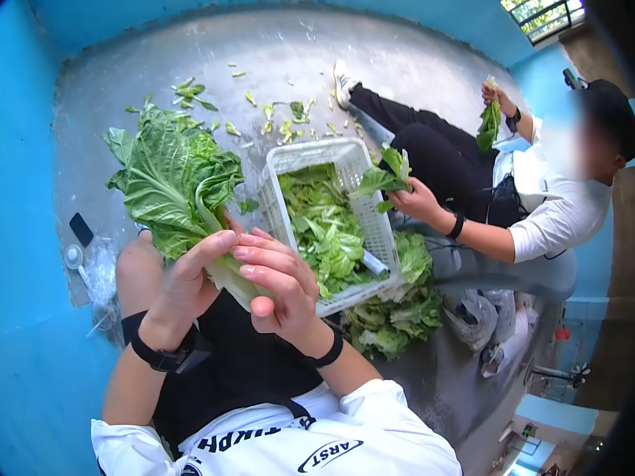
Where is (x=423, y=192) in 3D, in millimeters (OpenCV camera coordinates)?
(249, -104, 522)

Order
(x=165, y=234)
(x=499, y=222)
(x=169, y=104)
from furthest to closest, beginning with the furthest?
(x=169, y=104), (x=499, y=222), (x=165, y=234)

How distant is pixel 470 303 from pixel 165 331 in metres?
1.390

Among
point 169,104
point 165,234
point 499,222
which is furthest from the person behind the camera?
point 169,104

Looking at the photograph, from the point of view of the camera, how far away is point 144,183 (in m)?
0.178

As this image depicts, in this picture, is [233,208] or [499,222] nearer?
[499,222]

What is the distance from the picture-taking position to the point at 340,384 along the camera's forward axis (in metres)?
0.347

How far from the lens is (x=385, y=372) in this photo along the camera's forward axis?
3.779 ft

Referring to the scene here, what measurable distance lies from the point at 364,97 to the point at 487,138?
61.3 cm

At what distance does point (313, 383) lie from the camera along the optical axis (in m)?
0.387

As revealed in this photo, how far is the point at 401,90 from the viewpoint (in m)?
1.322

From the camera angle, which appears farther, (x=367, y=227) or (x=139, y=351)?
(x=367, y=227)

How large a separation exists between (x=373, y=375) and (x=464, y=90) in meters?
2.477

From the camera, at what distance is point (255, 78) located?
0.961m

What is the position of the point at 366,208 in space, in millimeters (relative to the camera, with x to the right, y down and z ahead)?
(185, -110, 901)

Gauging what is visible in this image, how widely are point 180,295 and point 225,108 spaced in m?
0.983

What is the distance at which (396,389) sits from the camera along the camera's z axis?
327 mm

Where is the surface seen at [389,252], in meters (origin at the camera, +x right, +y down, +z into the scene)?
(0.249, 0.048, 0.823)

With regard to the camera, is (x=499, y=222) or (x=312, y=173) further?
(x=312, y=173)

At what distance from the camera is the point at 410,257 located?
33.52 inches

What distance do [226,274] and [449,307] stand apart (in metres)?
1.343

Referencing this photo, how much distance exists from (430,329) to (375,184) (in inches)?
31.54

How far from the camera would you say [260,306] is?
0.190 m
